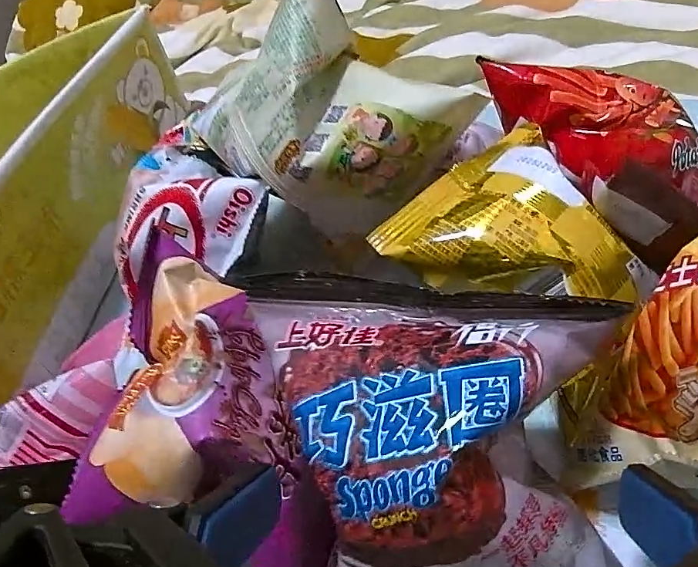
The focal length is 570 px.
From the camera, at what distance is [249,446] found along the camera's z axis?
0.171m

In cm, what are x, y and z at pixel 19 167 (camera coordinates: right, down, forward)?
(-18.4, -6.7, 27.6)

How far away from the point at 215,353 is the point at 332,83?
11.9 centimetres

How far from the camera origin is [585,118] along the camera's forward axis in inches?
8.70

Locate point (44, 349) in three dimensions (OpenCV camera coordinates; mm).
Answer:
(-180, 34, 302)

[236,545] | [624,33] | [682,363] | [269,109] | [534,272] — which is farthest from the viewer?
[624,33]

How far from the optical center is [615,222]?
192mm

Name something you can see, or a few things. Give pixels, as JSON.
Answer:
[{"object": "purple Sponge Crunch bag", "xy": [414, 440]}]

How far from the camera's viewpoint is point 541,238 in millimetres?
187

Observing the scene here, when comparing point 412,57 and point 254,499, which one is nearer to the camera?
point 254,499

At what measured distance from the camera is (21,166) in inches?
10.89

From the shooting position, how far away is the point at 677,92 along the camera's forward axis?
23.59 inches

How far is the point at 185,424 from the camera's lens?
172mm

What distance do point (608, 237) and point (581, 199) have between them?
1.6 cm

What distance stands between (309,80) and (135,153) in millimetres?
209

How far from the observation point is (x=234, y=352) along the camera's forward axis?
18.1 centimetres

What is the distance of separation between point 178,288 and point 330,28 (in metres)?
0.121

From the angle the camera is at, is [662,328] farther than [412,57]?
No
